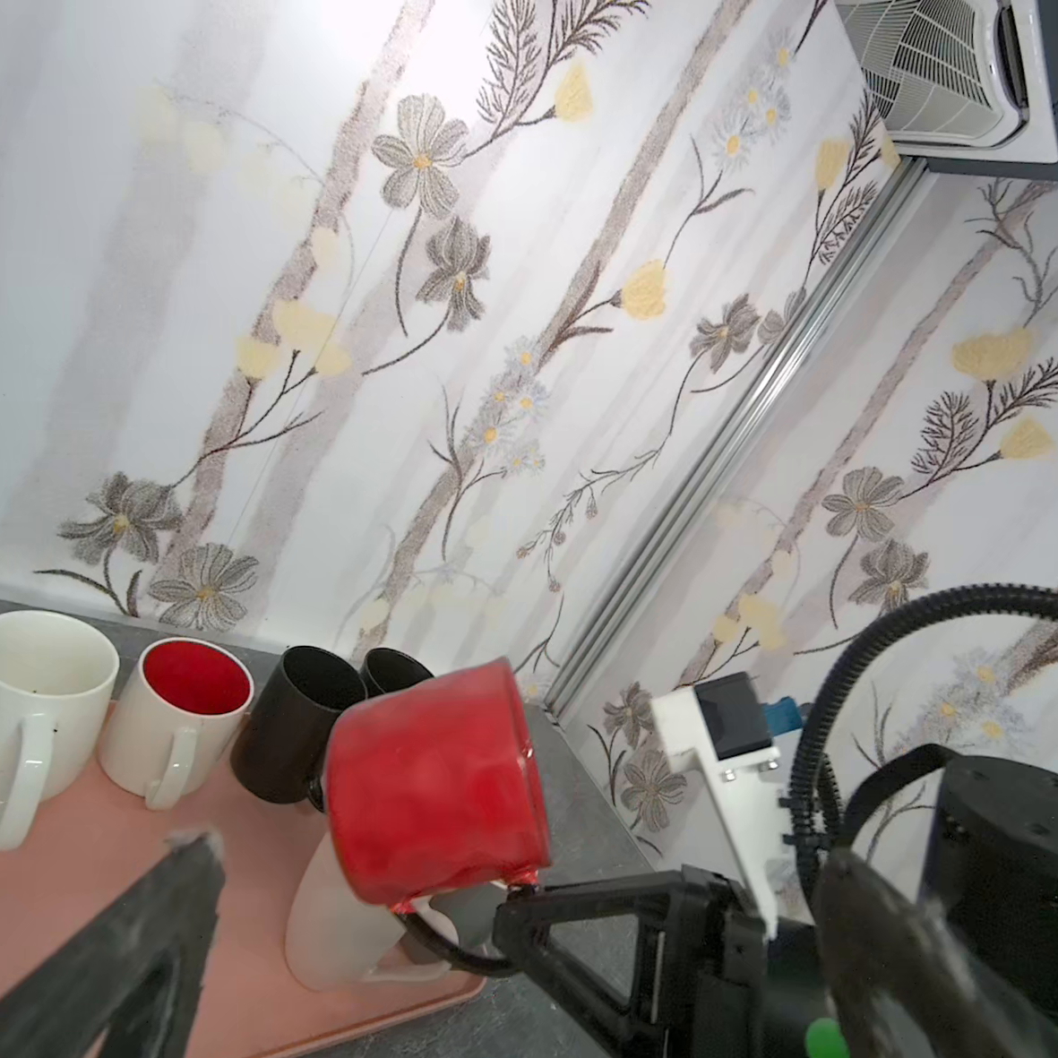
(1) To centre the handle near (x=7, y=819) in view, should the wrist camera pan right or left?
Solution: left
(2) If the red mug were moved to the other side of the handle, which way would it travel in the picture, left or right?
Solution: left
